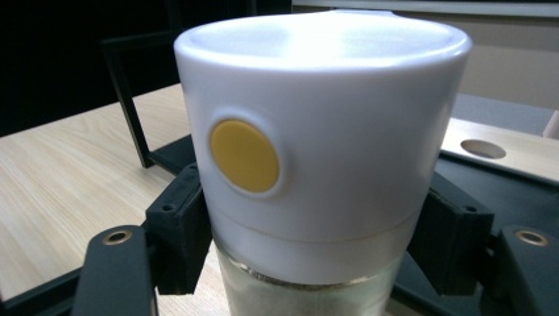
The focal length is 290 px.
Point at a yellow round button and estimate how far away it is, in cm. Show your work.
Pixel: (245, 157)
Edge pixels: (216, 126), (274, 184)
Span in pixels = √((274 - 216)² + (184 - 126)²) = 82 px
Real span ≈ 1.5 cm
Distance = focal length × real span / span in pixels = 290 × 1.5 / 82 = 5.3 cm
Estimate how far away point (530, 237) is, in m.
0.063
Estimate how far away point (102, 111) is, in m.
0.428
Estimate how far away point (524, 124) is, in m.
1.232
